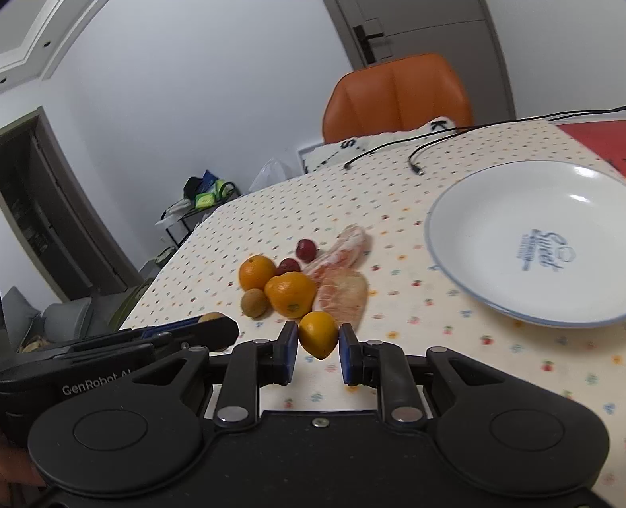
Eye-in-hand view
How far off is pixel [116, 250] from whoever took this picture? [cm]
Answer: 236.4
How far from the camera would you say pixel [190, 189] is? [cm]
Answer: 191.2
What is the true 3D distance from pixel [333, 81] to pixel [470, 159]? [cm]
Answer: 142.1
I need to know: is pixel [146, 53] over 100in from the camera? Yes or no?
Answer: no
